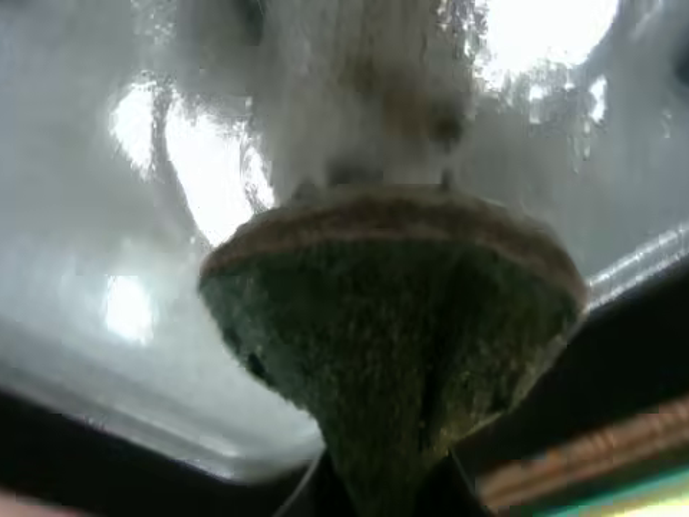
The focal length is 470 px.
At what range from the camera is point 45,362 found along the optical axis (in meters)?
0.16

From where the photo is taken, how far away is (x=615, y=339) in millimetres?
118

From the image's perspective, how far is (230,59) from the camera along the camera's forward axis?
90 millimetres

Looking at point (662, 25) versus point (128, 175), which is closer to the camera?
point (662, 25)

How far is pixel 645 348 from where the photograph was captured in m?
0.11

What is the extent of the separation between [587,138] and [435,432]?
71mm

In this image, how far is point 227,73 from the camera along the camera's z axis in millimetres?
92

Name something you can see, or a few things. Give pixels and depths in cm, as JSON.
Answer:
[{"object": "green-brown sponge", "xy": [398, 345], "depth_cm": 6.3}]

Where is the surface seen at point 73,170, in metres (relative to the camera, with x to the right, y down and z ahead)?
(-0.060, -0.020, 0.108)

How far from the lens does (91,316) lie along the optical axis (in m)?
0.14

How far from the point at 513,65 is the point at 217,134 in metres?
0.06

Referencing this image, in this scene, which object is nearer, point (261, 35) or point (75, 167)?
point (261, 35)

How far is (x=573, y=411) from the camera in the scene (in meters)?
0.12

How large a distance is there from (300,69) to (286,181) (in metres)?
0.03

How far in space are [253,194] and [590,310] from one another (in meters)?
0.10

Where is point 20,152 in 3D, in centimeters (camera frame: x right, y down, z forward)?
(-7.0, -2.3, 10.6)

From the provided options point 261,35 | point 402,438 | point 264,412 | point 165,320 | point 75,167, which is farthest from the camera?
point 264,412

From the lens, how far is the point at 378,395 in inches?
2.44
